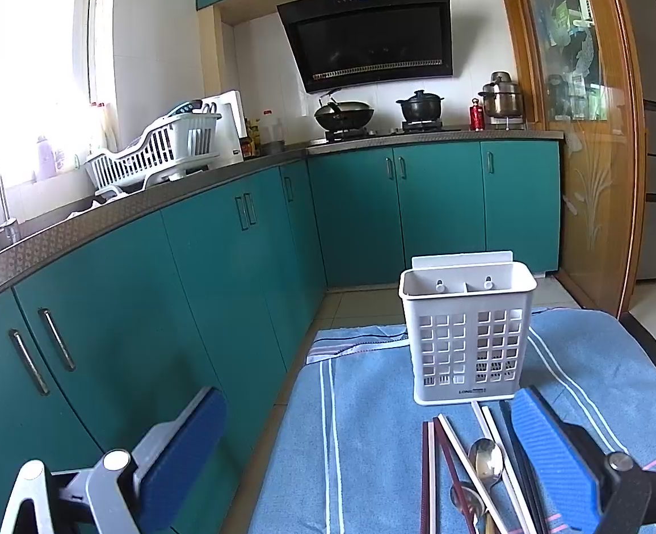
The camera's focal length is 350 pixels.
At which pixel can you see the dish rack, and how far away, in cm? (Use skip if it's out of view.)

158,149, 84.1 centimetres

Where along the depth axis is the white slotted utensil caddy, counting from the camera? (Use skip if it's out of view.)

34.7 centimetres

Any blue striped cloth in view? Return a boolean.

True

